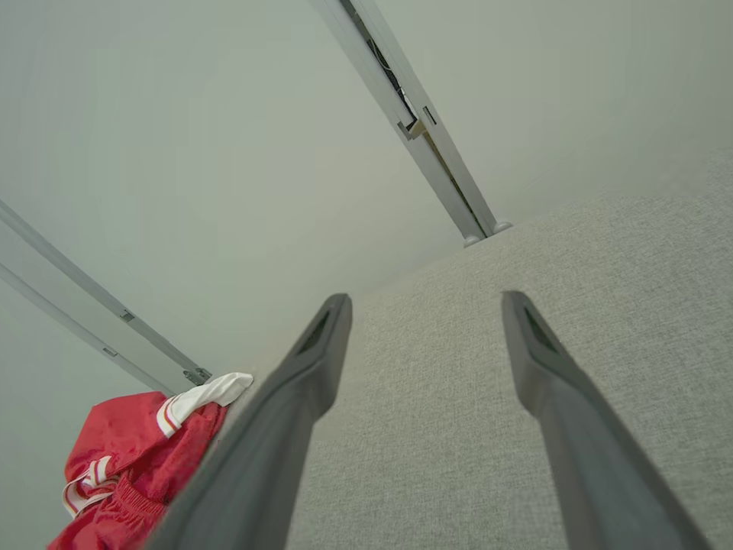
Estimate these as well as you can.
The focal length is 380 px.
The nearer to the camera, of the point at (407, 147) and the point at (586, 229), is the point at (586, 229).
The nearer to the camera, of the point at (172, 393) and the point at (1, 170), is the point at (1, 170).
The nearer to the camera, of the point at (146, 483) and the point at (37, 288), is the point at (146, 483).
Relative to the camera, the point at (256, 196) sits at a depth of 0.84 meters.
